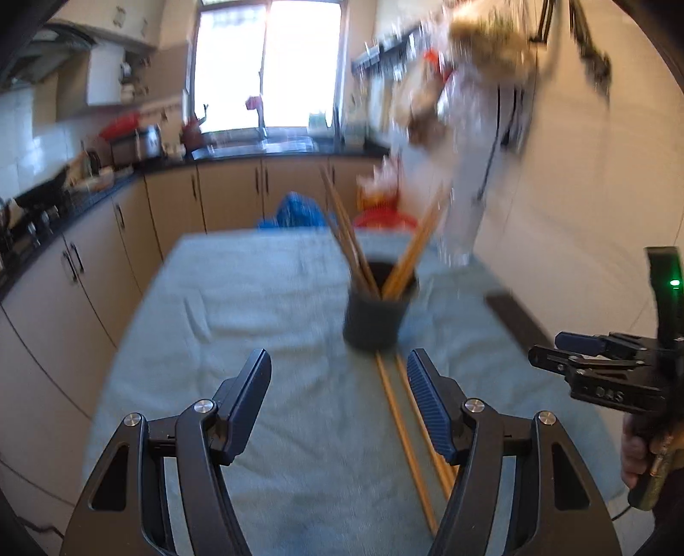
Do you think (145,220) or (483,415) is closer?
(483,415)

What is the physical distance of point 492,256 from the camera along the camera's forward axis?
2.283 ft

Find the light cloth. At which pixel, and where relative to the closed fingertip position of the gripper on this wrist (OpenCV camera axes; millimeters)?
(256, 308), offset (-128, 1, 256)

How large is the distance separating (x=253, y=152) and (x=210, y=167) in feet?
0.85

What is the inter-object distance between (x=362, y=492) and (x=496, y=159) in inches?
32.62

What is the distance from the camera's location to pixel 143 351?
28.3 cm

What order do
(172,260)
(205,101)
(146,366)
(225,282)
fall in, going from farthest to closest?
(205,101)
(172,260)
(225,282)
(146,366)

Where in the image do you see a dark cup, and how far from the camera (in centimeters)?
[376,314], 29.5 centimeters

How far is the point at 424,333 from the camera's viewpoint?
1.231 feet

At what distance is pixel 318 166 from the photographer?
1.36m

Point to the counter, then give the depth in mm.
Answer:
(285, 299), 410 mm

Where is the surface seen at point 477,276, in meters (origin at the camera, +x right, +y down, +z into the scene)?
(0.302, -0.020, 0.525)

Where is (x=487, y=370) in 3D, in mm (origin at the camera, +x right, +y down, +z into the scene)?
(212, 122, 321)

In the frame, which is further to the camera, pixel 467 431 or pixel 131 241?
pixel 131 241

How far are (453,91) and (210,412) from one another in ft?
2.75

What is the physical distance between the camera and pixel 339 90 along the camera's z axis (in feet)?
5.12

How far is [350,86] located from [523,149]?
4.974 ft

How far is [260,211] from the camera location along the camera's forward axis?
4.720 ft

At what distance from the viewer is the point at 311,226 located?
2.928 feet

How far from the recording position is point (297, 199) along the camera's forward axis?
3.195ft
